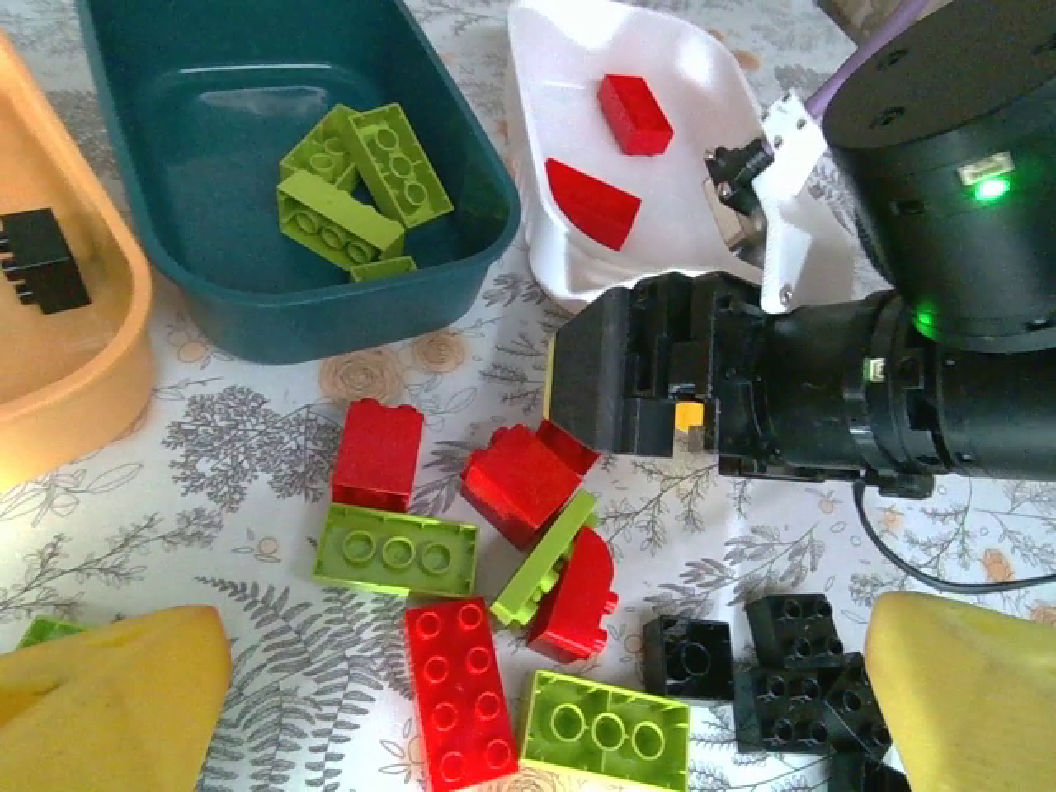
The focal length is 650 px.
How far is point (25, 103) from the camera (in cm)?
27.8
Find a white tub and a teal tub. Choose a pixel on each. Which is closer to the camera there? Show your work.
White tub: at (553, 101), depth ≈ 46.2 cm
Teal tub: at (182, 132), depth ≈ 35.9 cm
Compare the depths: 35.9 < 46.2
Closer to the camera: teal tub
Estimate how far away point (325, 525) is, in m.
0.259
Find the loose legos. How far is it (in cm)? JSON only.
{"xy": [449, 693], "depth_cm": 23.2}
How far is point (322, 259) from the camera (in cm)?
33.9
